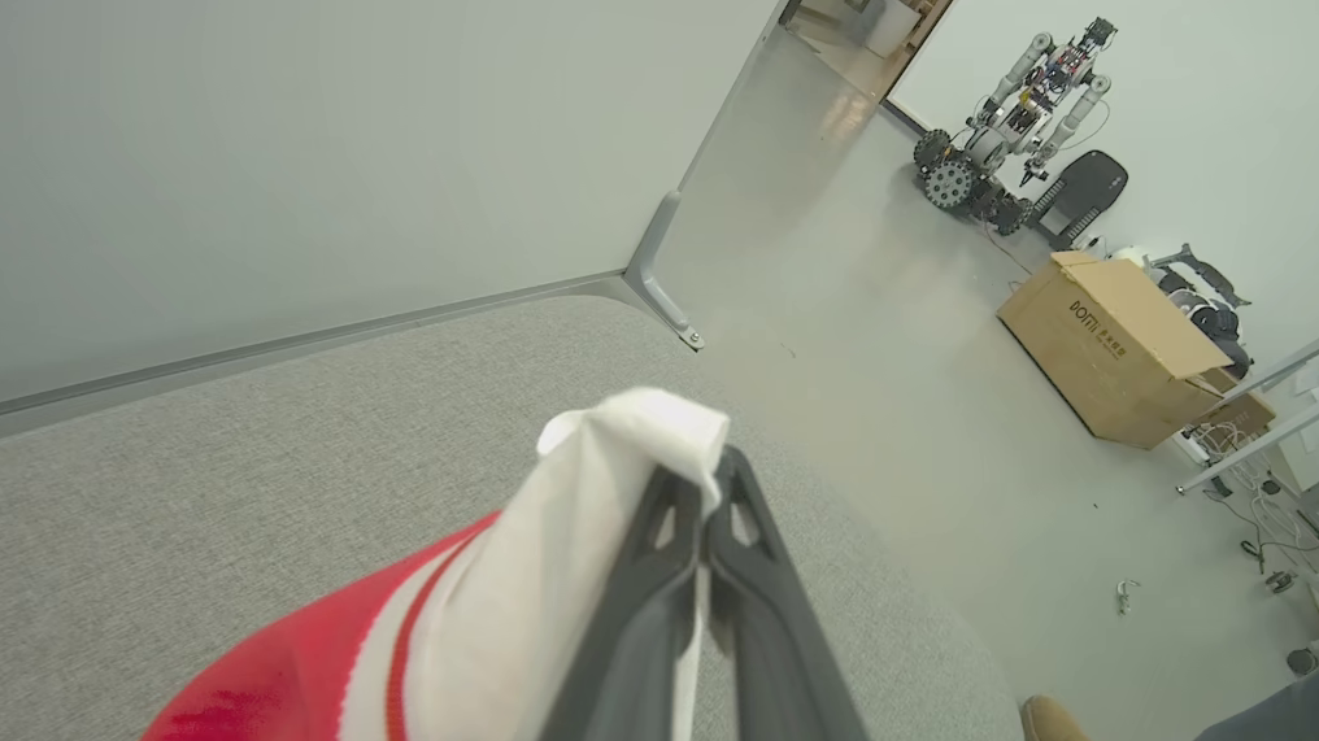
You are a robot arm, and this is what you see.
[request] Destination is the cardboard box at x=1124, y=356. Moving the small wheeled machine at x=1014, y=125 there: closer to the camera or farther from the camera?
[reply] closer
[request] Determine whether the small wheeled machine at x=1014, y=125 must move left or right to become horizontally centred in the image.
[reply] left
[request] Which way sideways should the cardboard box at x=1124, y=356 move so that it sits halfway across the photo horizontally?
[reply] left
[request] If the robot picked up the small wheeled machine at x=1014, y=125 and carried it over to the cardboard box at x=1124, y=356, would it move up or down in the image?
[reply] down
[request] Hey, can you tell me if the cardboard box at x=1124, y=356 is narrower than 210 mm? (yes/no)
[reply] no
